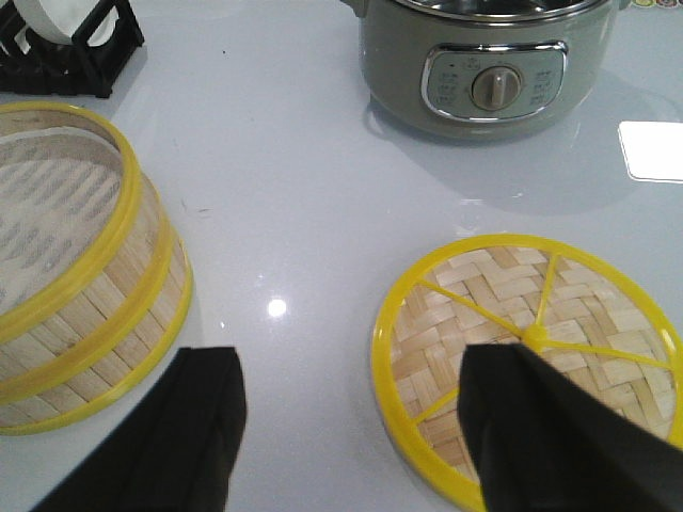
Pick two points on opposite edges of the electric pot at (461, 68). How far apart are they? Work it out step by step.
Physical size ≈ 22.0 cm
Edge pixels: (362, 69), (598, 69)
Size in pixels = 598 - 362 = 236 px
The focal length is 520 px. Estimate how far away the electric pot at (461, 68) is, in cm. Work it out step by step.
Depth = focal length * physical size / size in pixels = 520 * 22.0 / 236 = 48.5 cm
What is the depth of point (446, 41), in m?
0.435
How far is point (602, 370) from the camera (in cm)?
35.2
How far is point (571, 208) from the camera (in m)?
0.477
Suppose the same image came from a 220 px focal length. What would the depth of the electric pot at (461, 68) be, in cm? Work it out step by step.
Depth = focal length * physical size / size in pixels = 220 * 22.0 / 236 = 20.5 cm
